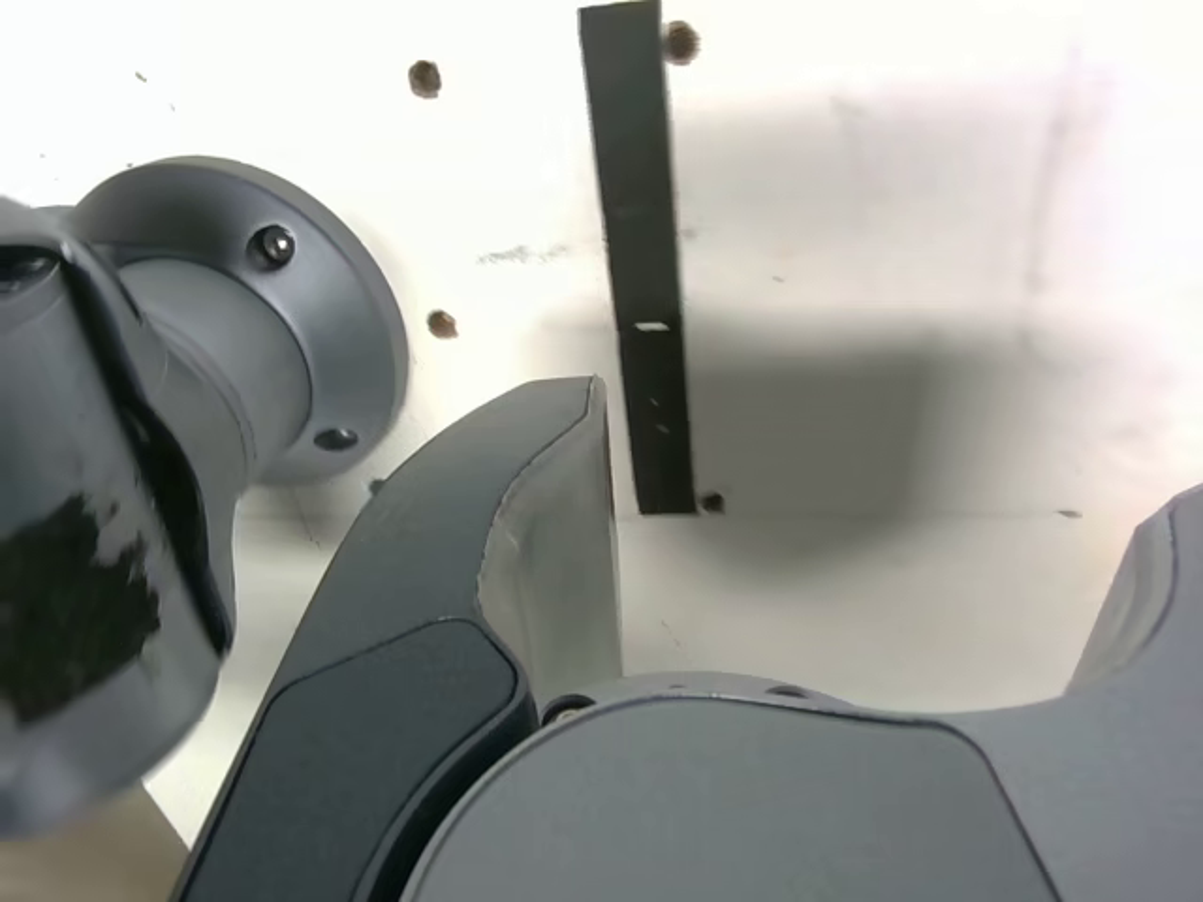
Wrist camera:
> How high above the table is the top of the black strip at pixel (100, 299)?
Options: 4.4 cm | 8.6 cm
8.6 cm
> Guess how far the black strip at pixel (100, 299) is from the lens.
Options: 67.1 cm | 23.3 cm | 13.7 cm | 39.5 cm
13.7 cm
